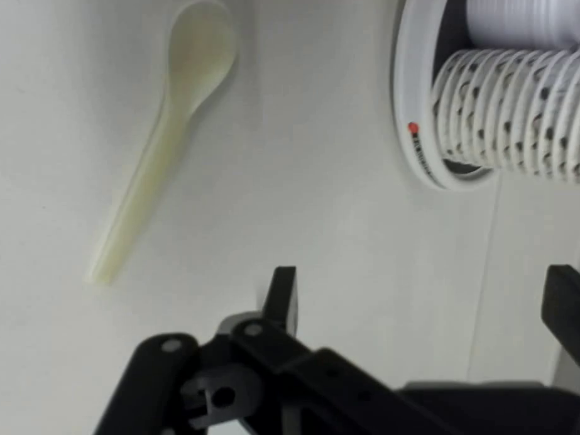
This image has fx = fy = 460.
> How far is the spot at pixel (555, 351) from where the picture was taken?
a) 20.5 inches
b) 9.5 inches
a
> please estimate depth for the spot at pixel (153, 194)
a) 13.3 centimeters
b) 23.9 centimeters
b
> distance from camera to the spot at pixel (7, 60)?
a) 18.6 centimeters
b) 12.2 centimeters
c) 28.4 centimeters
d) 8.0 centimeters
a
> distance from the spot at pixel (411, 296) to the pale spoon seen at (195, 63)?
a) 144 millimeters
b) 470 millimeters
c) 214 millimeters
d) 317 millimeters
d
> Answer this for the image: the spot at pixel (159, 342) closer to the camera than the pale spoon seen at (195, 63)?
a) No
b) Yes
b
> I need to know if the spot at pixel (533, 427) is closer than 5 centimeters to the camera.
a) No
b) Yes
a
